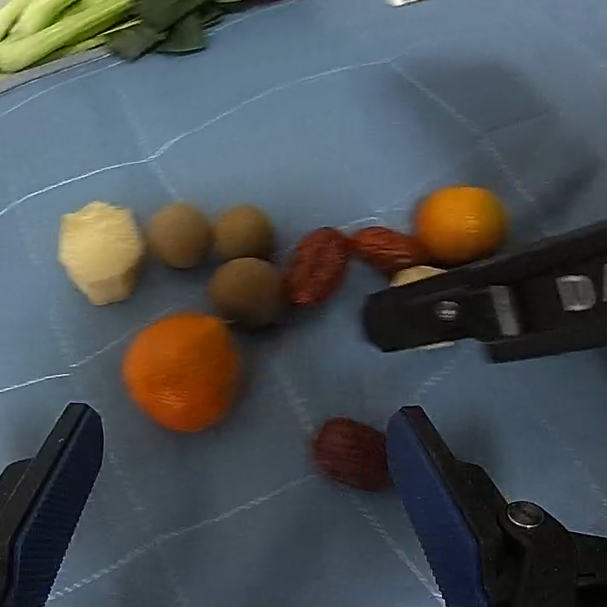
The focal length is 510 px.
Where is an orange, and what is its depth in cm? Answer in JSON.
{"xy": [184, 365], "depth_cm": 13.9}
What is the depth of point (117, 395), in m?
0.156
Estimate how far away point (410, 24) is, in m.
0.243
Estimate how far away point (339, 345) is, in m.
0.163
